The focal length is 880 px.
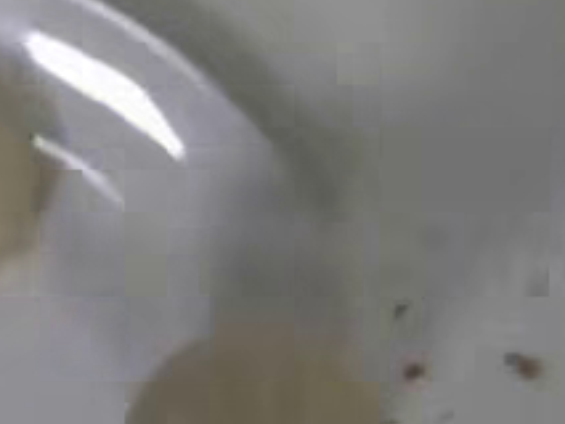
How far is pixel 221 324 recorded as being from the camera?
29.1 centimetres

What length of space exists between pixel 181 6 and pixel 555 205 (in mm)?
155

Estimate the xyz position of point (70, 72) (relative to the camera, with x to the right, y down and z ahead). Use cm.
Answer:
(-6.8, -4.4, 27.9)

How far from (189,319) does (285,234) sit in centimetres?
4.2

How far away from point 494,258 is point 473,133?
0.046m

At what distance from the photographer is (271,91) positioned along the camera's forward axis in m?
0.314

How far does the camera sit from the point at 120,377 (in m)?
0.283

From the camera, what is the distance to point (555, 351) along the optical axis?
32.8 centimetres

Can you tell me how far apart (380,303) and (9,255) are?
5.07 inches

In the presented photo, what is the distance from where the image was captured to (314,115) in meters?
0.317

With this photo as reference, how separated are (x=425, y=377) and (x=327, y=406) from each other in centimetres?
10.1

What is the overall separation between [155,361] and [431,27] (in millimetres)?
158

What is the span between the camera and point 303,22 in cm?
32.1

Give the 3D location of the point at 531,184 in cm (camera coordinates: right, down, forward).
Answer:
(9.1, -1.0, 33.4)

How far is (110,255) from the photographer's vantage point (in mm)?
286

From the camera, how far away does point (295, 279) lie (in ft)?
0.969

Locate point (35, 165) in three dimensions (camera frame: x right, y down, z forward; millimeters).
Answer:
(-80, -15, 281)

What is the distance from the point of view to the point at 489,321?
32.2cm
